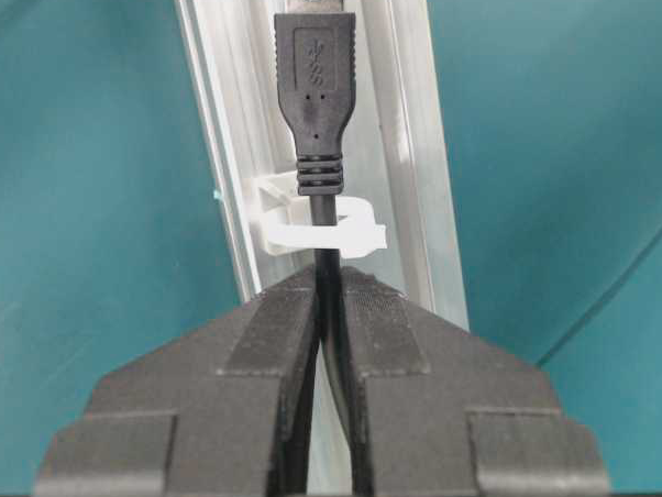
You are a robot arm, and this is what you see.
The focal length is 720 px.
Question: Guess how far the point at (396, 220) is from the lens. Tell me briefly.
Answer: Measured from the camera, the point at (396, 220) is 19.3cm away.

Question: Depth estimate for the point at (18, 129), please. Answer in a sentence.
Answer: The point at (18, 129) has a depth from the camera of 18.4cm.

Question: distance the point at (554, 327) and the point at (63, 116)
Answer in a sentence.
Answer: Taking depth into account, the point at (554, 327) and the point at (63, 116) are 17.6cm apart.

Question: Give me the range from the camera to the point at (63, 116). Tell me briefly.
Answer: The point at (63, 116) appears at a camera distance of 18.7cm.

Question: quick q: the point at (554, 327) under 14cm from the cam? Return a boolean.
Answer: False

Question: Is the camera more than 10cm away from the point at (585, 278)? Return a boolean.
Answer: True

